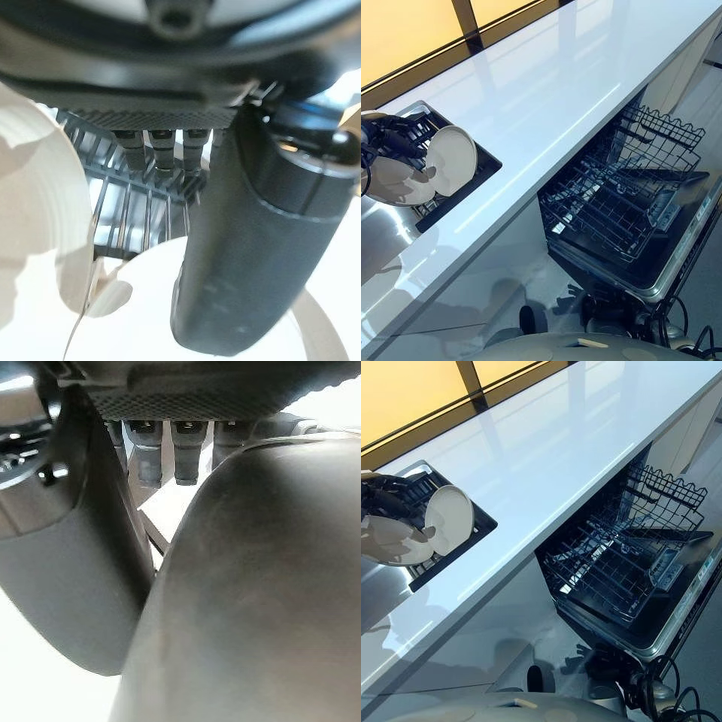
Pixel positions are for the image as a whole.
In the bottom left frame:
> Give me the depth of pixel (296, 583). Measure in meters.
Roughly 0.070 meters.
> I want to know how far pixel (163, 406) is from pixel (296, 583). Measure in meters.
Roughly 0.051 meters.
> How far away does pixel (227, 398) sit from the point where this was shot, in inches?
Roughly 2.5 inches.
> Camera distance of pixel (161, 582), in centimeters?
Roughly 7.4 centimeters.
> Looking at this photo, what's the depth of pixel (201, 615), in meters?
Roughly 0.068 meters.
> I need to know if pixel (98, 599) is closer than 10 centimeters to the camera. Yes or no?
Yes.
